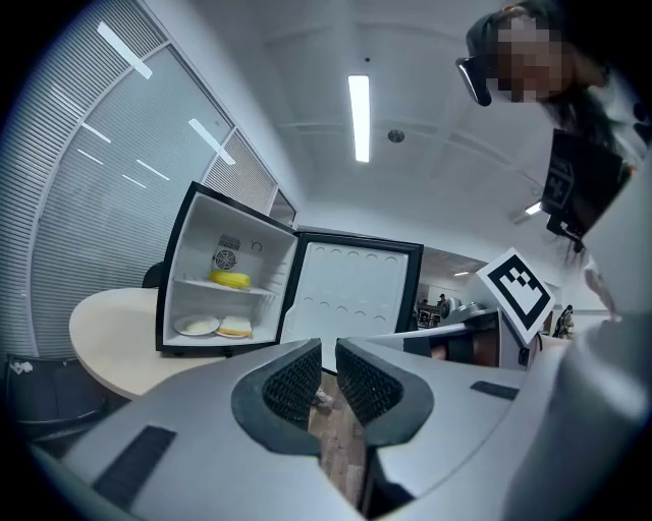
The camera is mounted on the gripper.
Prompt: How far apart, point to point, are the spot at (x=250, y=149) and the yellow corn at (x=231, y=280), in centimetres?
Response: 175.2 cm

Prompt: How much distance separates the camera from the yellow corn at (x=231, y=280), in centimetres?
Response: 43.9 cm

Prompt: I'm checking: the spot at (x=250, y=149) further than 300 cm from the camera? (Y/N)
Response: N

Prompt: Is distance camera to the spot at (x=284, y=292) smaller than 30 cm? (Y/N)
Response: N

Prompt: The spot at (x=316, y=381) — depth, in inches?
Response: 3.6 in

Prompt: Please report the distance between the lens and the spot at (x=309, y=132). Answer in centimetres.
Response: 211.7 cm

